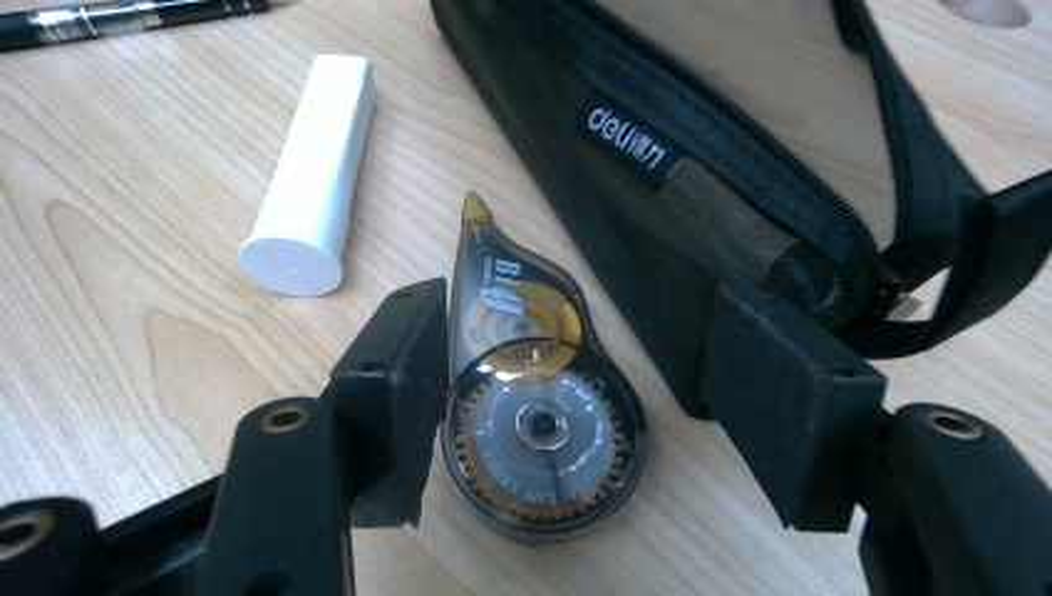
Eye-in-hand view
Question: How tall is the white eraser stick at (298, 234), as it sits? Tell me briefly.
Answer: It's 2.4 cm tall.

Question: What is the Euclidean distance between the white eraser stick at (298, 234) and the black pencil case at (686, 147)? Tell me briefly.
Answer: approx 9.9 cm

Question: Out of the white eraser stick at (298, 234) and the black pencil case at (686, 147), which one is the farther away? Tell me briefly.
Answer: The white eraser stick sits farther back.

